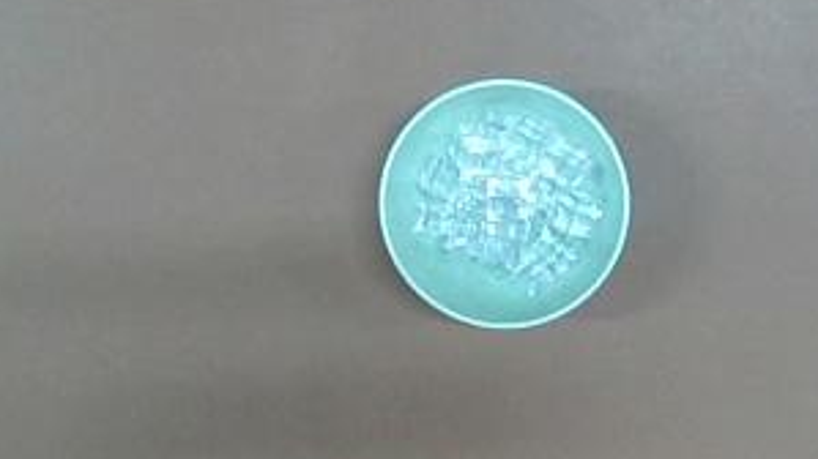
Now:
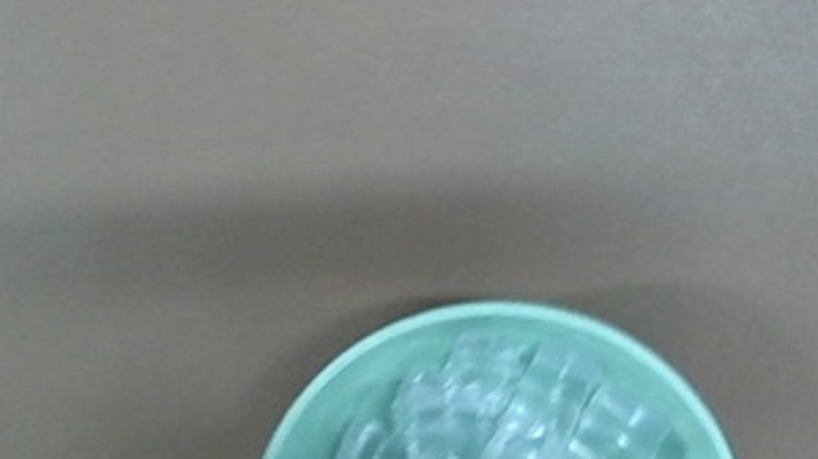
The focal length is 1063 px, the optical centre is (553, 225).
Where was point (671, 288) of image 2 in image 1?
[601, 91]
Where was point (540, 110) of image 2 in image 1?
out of view
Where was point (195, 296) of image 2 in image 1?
[343, 90]
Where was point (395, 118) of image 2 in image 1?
out of view
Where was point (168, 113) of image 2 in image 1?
out of view
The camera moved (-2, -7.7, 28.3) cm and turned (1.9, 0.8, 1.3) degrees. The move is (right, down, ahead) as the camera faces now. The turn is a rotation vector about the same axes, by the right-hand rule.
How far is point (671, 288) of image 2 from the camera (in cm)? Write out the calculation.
Same point in image 1: (601, 91)
Lens distortion: small
Corrected for the turn = (601, 91) rotated by (-1.9, -0.8, -1.3) degrees = (583, 126)
Parallax in y = 126 - 288 = -162 px
Pixels from centre = 126 - 225 = -99 px
Depth = (focal length * move down - pixels from centre * move ahead) / parallax = (1063 * (-7.7) - (-99) * 28.3) / (-162) = (-8185.1 - (-2801.7)) / (-162) = -5383.4 / (-162) = 33.2 cm
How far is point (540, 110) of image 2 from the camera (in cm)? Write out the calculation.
Same point in image 1: out of view, so can't triangulate
Estimated depth ≈ 32.6 cm
